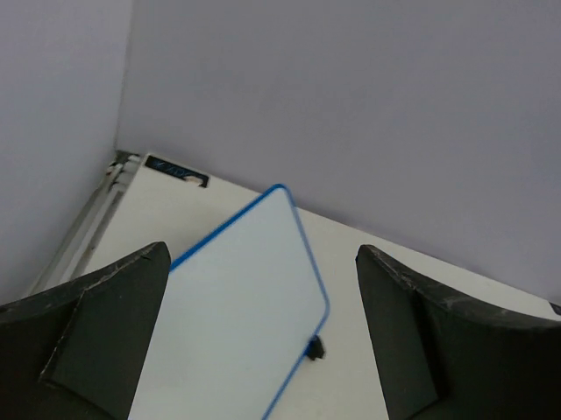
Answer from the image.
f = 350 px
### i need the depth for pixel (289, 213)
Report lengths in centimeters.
around 44.8 centimeters

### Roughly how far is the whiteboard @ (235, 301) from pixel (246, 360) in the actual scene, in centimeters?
around 6.7 centimeters

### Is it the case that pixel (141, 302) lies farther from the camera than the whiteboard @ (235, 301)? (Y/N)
N

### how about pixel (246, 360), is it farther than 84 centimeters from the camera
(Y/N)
N

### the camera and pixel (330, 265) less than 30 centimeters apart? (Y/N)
N

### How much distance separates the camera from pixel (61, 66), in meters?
around 0.304 meters

